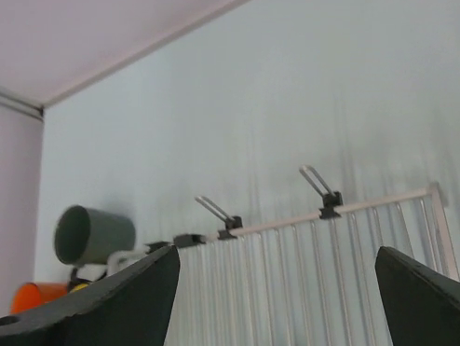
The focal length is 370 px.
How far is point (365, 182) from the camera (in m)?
0.43
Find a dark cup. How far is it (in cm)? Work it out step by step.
Pixel: (92, 234)
Opposite edges: (55, 231), (133, 247)
Span in pixels = √((133 − 55)² + (247 − 231)²) = 80 px
Actual span ≈ 11.9 cm
Distance from the camera = focal length × actual span ÷ span in pixels = 370 × 11.9 ÷ 80 = 55.0 cm
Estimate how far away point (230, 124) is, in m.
0.55
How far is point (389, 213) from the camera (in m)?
0.41
